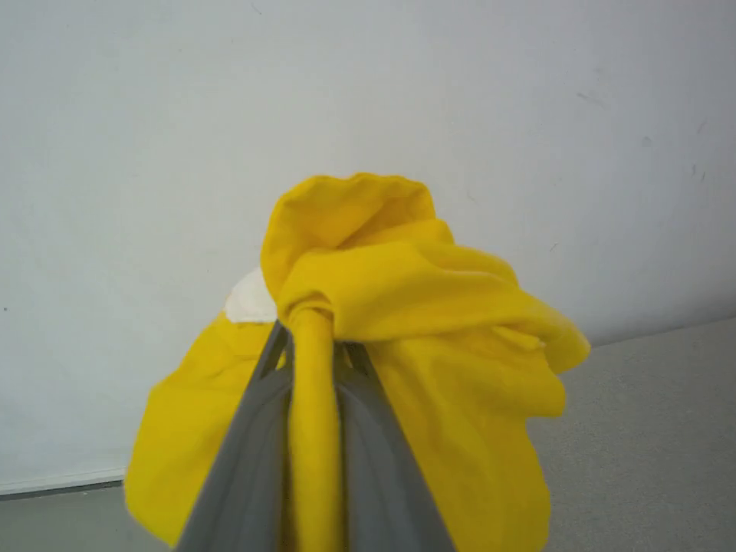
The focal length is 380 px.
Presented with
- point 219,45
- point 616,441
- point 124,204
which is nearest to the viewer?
point 219,45

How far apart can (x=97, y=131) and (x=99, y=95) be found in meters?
0.037

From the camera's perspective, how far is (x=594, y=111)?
1.234 ft

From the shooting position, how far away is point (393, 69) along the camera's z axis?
13.24 inches

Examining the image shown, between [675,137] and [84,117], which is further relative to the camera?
[675,137]

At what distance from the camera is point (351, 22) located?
0.309 m

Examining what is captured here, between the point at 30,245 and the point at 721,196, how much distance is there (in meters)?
0.817

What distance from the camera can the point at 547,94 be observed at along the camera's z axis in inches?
14.25

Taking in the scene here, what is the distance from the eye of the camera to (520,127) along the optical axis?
38.2 centimetres

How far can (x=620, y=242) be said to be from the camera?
495mm

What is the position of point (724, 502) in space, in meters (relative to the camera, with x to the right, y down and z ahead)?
(0.357, 0.227, 0.397)

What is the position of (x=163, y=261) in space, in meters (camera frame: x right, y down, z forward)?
(-0.256, -0.017, 0.450)

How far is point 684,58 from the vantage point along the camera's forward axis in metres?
0.358

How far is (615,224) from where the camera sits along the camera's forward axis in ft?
1.553

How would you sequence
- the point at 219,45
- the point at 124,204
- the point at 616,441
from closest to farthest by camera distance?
the point at 219,45, the point at 124,204, the point at 616,441

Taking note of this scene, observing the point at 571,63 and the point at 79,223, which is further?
the point at 79,223

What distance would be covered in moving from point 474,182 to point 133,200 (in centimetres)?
37.5

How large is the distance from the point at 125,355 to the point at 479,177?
1.751 feet

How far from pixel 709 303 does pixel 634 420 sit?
0.255m

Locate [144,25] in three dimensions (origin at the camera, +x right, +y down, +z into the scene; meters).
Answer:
(-0.188, -0.212, 0.290)

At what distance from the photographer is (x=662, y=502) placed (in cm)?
40.3

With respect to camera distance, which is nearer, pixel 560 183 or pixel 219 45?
pixel 219 45

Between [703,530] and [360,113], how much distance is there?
0.519 meters
